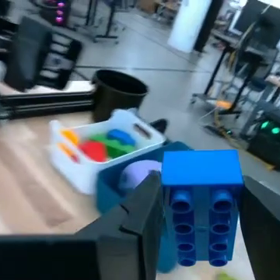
Operator: How far back from the lens is pixel 245,34? Round it.
Robot: 10 ft
Operator: Estimate the camera's range to pixel 164,99. Round it.
Robot: 11 ft
Operator: Which one's further back, the blue brick at 201,204 or pixel 243,96?
Robot: Pixel 243,96
